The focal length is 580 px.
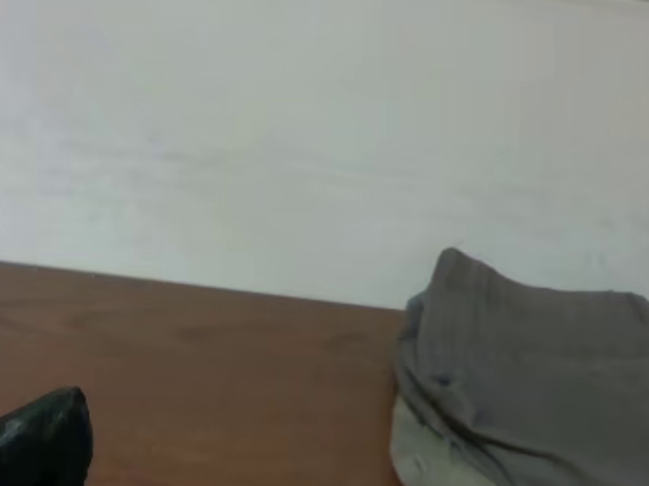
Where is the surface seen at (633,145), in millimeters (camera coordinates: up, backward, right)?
(100, -567, 318)

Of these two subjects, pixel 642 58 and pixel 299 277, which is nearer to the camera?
pixel 642 58

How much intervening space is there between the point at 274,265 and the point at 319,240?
58mm

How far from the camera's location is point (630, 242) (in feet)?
1.974

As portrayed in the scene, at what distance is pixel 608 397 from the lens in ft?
1.490

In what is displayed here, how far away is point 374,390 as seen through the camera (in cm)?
50.4

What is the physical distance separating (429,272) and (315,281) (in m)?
0.127

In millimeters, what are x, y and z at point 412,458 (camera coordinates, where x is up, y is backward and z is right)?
(-145, -391, 60)

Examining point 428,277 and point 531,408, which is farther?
point 428,277

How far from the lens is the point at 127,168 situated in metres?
0.626

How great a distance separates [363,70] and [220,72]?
0.466 feet

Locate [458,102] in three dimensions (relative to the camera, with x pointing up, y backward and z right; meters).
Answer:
(0.141, -0.569, 0.135)

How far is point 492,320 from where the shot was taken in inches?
20.70

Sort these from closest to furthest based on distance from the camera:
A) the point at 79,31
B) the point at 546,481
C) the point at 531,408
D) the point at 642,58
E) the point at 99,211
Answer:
the point at 546,481, the point at 531,408, the point at 642,58, the point at 79,31, the point at 99,211

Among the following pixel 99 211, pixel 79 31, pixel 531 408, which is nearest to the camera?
pixel 531 408

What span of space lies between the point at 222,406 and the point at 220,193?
242 millimetres

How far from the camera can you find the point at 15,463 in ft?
0.265

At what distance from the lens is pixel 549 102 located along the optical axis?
56.1 centimetres

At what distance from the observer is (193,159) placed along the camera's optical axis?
616 mm

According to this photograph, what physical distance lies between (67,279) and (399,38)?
432 millimetres

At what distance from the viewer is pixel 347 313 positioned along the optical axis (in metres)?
0.634

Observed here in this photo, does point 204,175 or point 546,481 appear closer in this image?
point 546,481

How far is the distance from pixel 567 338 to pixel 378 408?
0.195 metres
